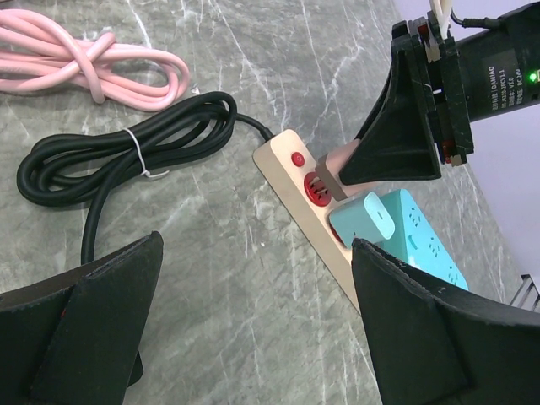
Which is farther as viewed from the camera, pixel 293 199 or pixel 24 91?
pixel 293 199

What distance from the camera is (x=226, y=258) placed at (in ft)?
0.906

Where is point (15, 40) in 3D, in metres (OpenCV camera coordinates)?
(-0.146, -0.095, 0.189)

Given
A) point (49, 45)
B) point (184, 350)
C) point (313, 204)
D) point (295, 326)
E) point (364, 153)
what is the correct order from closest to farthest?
point (49, 45)
point (184, 350)
point (364, 153)
point (295, 326)
point (313, 204)

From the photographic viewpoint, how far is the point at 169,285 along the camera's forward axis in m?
0.241

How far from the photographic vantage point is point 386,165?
262 mm

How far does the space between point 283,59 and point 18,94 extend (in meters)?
0.291

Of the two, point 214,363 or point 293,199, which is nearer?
point 214,363

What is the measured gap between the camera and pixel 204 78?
1.068 ft

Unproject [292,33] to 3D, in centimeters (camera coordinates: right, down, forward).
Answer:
(3.2, -23.3, 44.6)

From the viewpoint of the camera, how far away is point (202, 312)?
249 millimetres

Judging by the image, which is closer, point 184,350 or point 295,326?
point 184,350

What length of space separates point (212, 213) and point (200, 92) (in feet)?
0.398

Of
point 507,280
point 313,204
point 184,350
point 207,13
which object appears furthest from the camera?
point 507,280

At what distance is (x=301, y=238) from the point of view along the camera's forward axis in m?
0.334

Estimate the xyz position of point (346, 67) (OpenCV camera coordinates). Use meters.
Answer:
(0.119, -0.211, 0.504)

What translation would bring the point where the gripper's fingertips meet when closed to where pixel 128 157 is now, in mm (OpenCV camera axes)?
(-89, -50, 74)

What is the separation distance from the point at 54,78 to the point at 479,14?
0.769 metres

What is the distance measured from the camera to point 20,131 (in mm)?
216

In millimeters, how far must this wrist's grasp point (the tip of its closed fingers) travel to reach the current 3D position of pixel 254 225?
155

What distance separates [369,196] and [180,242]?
170 mm

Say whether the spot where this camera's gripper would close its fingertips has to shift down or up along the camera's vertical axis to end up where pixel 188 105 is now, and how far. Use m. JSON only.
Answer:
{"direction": "up", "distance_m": 0.091}

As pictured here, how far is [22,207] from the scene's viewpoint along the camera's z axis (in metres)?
0.203

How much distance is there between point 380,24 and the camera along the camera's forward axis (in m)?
0.643

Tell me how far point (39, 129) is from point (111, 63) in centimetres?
7.5

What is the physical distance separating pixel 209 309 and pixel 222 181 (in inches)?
4.36

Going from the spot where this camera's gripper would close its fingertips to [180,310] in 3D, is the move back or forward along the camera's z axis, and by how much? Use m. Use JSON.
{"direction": "forward", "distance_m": 0.091}
